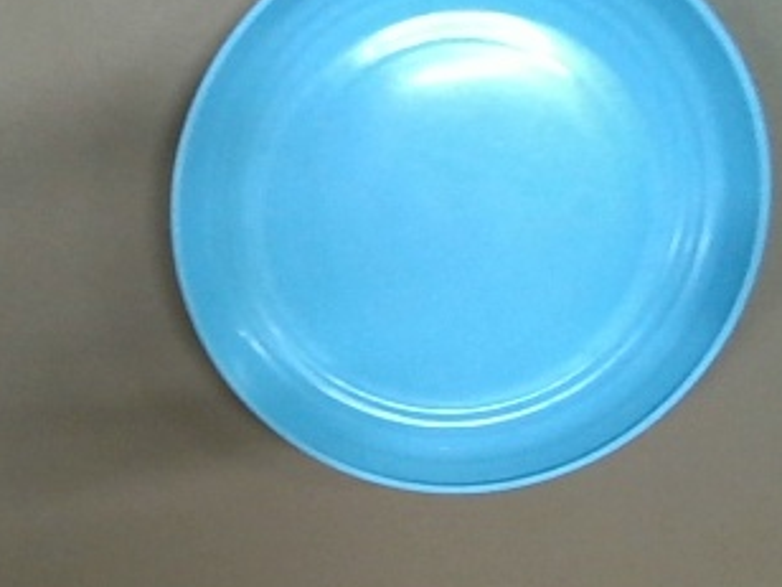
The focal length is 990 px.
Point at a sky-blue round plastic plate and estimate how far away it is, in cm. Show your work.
Pixel: (473, 199)
Endpoints: (171, 199), (770, 199)
Span in pixels = 770 − 171 = 599 px
Actual span ≈ 19.6 cm
Depth = focal length × actual span / span in pixels = 990 × 19.6 / 599 = 32.4 cm
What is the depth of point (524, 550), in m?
0.388
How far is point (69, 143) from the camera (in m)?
0.346
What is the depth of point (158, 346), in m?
0.367
